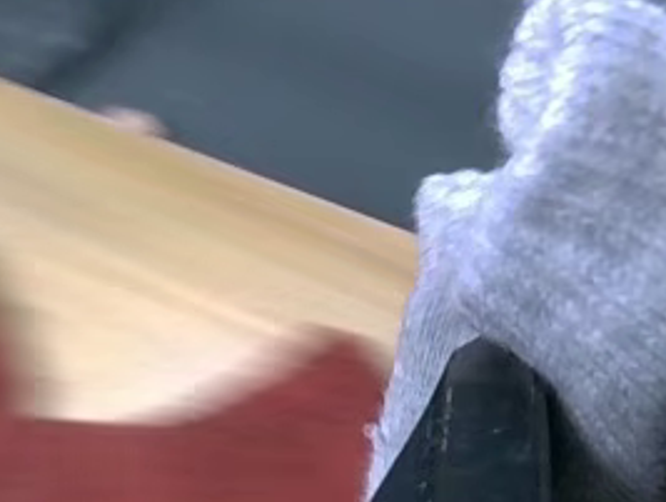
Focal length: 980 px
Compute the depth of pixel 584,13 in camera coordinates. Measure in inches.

Maybe 3.2 in.

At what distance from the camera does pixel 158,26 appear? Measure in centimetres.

I'd estimate 93.0 cm.

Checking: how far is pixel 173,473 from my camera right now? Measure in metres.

Somewhere near 0.184 m.

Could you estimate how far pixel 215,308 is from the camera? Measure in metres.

0.193 m from the camera.

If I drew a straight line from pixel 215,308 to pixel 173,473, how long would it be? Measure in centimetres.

About 3.1 cm.

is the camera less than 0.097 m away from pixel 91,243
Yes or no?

no

